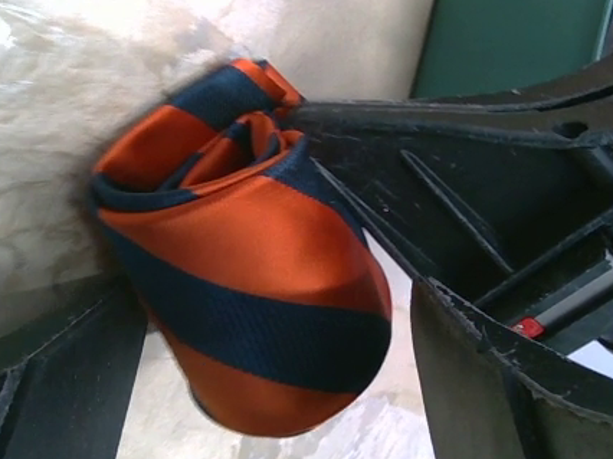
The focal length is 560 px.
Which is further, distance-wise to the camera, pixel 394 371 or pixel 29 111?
pixel 394 371

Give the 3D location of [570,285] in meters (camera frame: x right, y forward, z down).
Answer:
(0.073, 0.156, 0.016)

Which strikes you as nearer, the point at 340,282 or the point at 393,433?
the point at 340,282

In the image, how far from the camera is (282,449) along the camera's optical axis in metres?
0.262

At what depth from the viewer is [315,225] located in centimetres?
13.4

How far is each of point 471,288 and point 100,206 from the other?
11.1cm

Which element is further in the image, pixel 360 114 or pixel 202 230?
pixel 360 114

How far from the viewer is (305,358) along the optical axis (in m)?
0.137

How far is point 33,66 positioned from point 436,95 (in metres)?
0.209

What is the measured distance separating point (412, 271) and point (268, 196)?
66 millimetres

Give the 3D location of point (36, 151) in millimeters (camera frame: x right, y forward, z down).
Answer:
(-57, 118, -16)

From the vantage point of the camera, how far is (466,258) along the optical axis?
6.87 inches

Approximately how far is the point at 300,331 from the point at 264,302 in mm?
12

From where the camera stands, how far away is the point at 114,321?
0.403ft

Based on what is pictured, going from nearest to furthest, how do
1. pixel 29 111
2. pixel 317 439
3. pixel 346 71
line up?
pixel 29 111, pixel 346 71, pixel 317 439

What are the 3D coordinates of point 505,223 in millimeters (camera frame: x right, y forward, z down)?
(60, 169, -2)

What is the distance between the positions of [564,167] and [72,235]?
13.2 centimetres

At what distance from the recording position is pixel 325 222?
0.136 m

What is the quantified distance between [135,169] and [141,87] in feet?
0.068

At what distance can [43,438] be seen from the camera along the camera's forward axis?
9.2cm

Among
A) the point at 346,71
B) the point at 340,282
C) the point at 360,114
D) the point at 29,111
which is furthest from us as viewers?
the point at 346,71

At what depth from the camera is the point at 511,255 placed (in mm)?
168

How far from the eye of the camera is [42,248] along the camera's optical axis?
125mm
